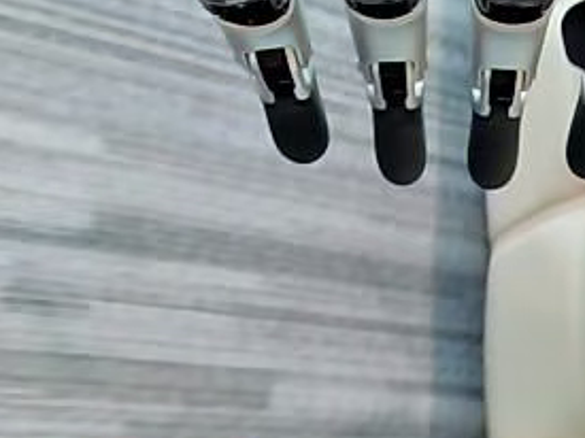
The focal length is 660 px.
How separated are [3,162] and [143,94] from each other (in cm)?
12.3

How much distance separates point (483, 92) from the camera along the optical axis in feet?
0.55

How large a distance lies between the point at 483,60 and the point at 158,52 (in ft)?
1.73

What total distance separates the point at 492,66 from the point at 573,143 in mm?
29

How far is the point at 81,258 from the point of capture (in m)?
0.57

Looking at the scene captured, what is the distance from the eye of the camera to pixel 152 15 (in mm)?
661

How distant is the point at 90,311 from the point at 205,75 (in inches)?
9.27

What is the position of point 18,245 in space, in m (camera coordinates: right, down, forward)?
(-0.201, 0.023, 0.567)

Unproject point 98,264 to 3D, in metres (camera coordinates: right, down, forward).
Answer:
(-0.148, 0.038, 0.574)

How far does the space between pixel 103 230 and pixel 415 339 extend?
282 millimetres

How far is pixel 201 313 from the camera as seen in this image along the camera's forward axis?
1.896 ft

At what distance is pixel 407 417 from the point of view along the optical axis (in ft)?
1.92

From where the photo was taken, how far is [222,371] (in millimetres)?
564

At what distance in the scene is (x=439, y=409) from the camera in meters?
0.60

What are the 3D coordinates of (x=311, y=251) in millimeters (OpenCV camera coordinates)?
(18, 30, 620)

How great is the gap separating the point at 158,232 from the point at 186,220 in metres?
0.03

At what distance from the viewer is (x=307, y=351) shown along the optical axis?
23.09 inches

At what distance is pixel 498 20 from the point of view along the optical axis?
0.14m
